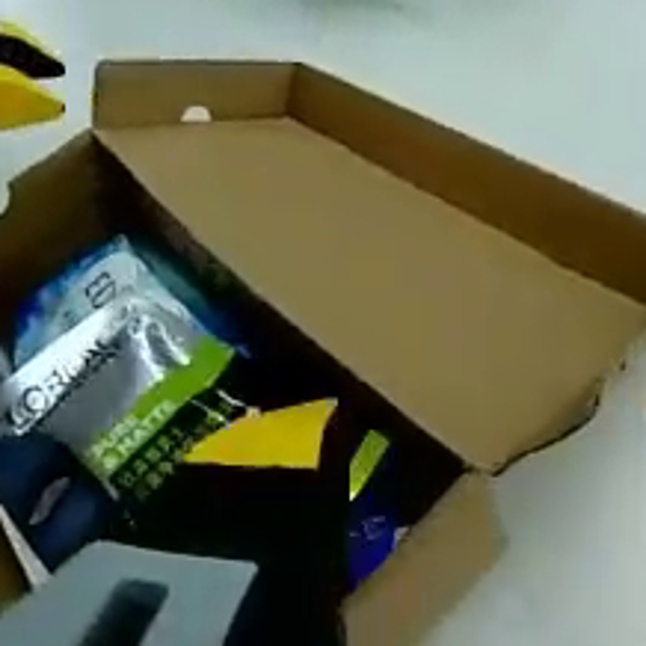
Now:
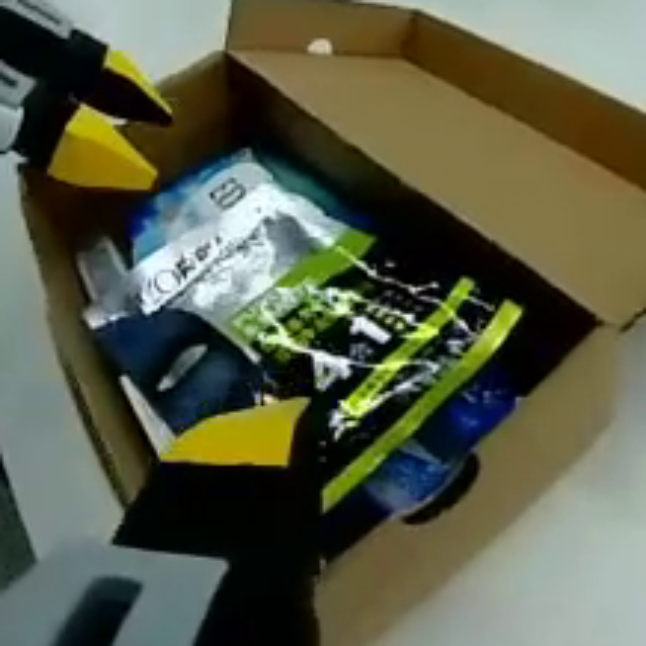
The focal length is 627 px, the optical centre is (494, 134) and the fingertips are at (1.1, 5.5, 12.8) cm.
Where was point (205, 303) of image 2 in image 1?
[70, 427]
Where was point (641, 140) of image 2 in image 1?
[548, 203]
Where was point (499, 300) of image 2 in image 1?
[363, 431]
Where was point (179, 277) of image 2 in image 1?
[47, 394]
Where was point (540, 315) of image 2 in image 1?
[408, 450]
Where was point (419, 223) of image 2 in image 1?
[277, 339]
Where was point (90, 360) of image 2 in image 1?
out of view
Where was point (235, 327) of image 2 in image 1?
[95, 457]
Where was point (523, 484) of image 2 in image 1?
[416, 615]
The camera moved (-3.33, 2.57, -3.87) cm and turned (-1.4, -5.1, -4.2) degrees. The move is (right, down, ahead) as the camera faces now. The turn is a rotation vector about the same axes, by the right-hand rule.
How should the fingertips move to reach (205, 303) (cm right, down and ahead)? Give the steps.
In image 1: (70, 427)
Lens distortion: too large to triangulate
Depth ~ 23.4 cm
Right of the camera ~ -12.0 cm
Down from the camera ~ 7.1 cm
From the fingertips = (right, down, depth) - fingertips = (-12.0, 7.1, 23.4) - (1.1, 5.5, 12.8) = (-13.1, 1.6, 10.6) cm
If I closed now, would that point be between the fingertips? no
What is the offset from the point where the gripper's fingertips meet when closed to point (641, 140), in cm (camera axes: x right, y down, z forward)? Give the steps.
In image 1: (548, 203)
Lens distortion: small
With the camera's turn undone = (548, 203) rotated by (1.4, 5.1, 4.2) degrees = (600, 194)
Parallax in y = 194 - 140 = 54 px
Pixels from centre = 194 - 134 = 60 px
Depth = (focal length * move down - pixels from centre * move ahead) / parallax = (627 * 2.57 - 60 * (-3.87)) / 54 = (1611.39 - (-232.2)) / 54 = 1843.59 / 54 = 34.1 cm
Right of the camera = (x - centre x) * depth / focal length = (641 - 494) * 34.1 / 627 = 8.0 cm
Down from the camera = (y - centre y) * depth / focal length = (140 - 134) * 34.1 / 627 = 0.3 cm
From the fingertips = (right, down, depth) - fingertips = (8.0, 0.3, 34.1) - (1.1, 5.5, 12.8) = (6.9, -5.2, 21.3) cm
If I closed now, would that point be between the fingertips? no
